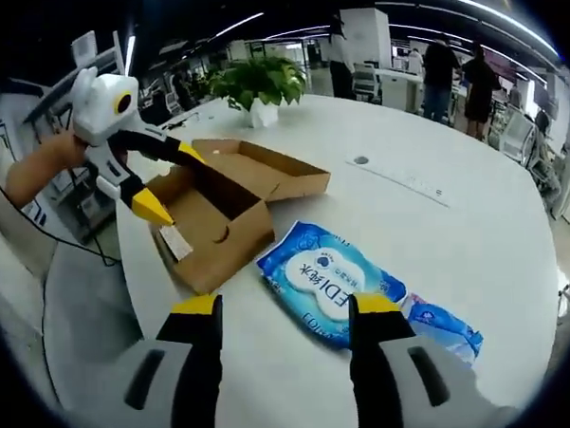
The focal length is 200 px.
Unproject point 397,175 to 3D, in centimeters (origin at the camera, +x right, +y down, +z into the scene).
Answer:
(26.6, -9.0, 41.1)

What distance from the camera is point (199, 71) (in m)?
4.57

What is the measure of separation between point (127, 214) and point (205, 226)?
1.068 feet

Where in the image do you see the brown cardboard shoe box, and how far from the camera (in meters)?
[223, 213], 0.398 meters

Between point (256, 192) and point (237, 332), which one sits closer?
point (237, 332)

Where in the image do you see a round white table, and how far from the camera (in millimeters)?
(455, 222), 287 millimeters

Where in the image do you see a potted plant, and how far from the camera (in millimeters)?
(256, 84), 581 millimeters

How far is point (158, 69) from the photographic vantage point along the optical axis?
154.33 inches

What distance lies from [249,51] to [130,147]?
691.0 cm

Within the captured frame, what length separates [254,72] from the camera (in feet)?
1.81

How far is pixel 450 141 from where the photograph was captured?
51.2 cm

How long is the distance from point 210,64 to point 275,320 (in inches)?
270.45

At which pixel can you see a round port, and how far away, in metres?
(360, 160), 0.472 metres

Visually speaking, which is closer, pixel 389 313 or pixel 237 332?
pixel 389 313

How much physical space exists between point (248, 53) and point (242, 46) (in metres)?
0.35

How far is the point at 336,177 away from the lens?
43.2 cm

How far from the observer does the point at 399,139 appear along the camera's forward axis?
543 millimetres

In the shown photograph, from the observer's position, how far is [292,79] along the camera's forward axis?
61.6cm

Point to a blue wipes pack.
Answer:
(327, 279)

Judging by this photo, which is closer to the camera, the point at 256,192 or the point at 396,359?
the point at 396,359

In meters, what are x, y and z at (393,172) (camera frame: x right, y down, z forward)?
(0.259, -0.099, 0.422)

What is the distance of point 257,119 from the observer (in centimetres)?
71.0

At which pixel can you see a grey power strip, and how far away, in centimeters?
[403,179], 39.6 centimeters
